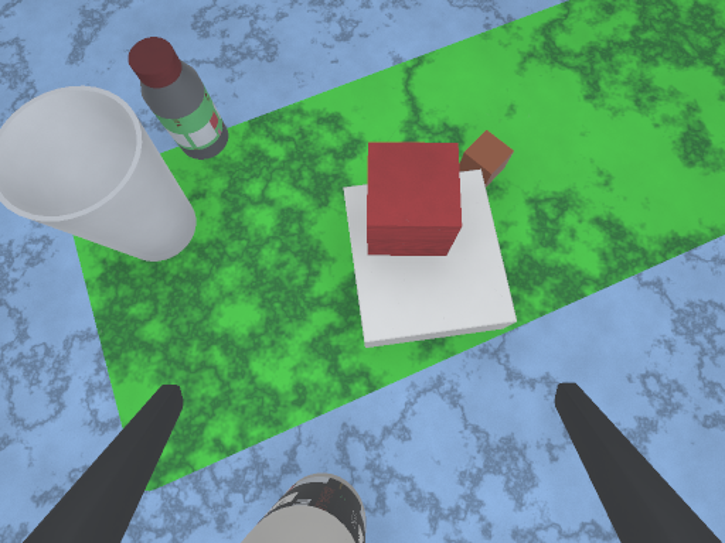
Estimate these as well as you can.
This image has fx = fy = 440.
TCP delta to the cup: Left: 195 mm, up: 19 mm, forward: 208 mm.
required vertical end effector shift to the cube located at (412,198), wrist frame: Up: 11 mm.
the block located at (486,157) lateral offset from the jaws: Right: 92 mm.
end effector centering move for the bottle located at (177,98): Left: 131 mm, up: 60 mm.
